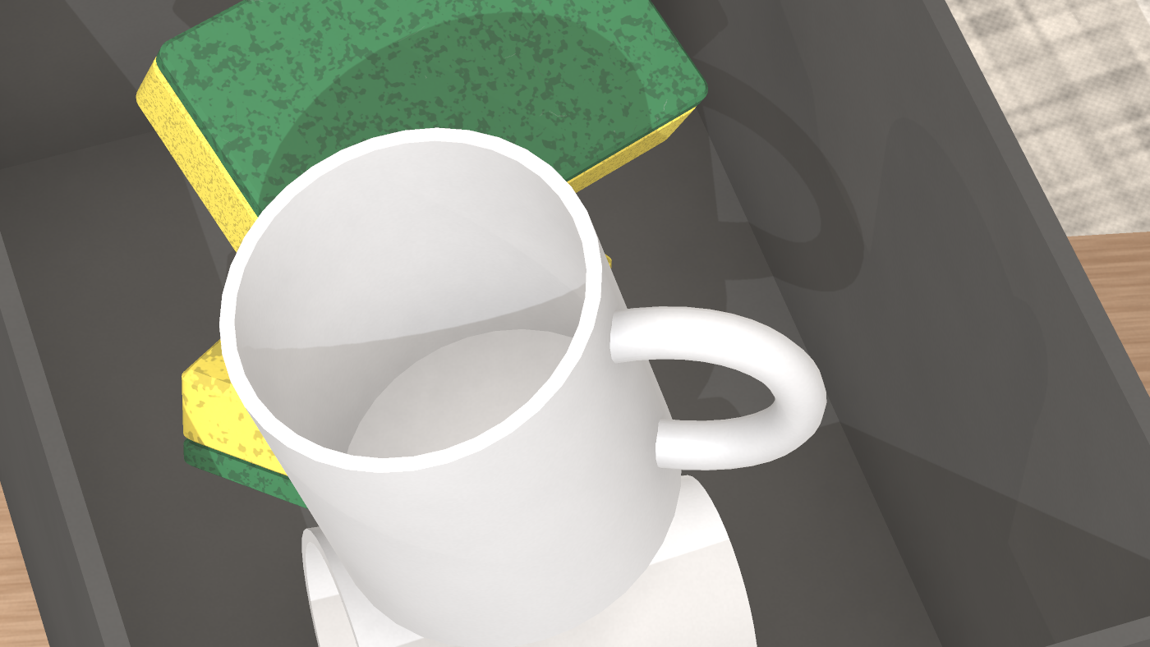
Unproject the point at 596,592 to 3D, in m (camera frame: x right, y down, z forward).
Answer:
(0.004, 0.054, 0.738)

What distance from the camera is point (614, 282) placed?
706 mm

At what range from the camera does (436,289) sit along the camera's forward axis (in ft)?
2.493

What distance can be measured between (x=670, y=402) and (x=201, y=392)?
0.470 ft

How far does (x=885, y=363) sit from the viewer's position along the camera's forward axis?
33.07 inches

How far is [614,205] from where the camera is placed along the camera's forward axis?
0.925m

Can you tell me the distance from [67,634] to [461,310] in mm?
106

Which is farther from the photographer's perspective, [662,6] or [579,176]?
[662,6]

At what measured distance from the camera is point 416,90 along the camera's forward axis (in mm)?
799

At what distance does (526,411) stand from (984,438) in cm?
14.2

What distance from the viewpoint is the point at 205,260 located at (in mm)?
912

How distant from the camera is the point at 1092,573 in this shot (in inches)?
29.06

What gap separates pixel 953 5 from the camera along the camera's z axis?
97.0 cm

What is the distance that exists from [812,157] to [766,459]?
0.143m

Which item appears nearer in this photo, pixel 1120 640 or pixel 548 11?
pixel 1120 640

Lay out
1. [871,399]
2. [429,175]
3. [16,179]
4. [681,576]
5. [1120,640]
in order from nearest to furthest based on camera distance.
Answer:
[1120,640], [429,175], [681,576], [871,399], [16,179]

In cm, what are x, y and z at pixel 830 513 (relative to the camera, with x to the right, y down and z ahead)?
(6.1, 4.5, 87.5)
